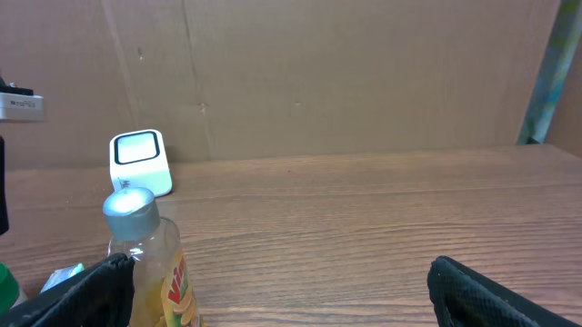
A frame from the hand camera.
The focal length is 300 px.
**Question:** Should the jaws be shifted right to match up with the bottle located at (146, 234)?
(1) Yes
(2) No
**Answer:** 2

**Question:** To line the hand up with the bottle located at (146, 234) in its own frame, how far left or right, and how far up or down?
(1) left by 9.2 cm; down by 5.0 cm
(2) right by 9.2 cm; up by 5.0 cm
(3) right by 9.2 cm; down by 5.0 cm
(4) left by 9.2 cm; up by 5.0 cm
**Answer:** 1

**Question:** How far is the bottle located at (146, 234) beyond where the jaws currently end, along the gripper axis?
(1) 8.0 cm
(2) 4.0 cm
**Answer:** 1

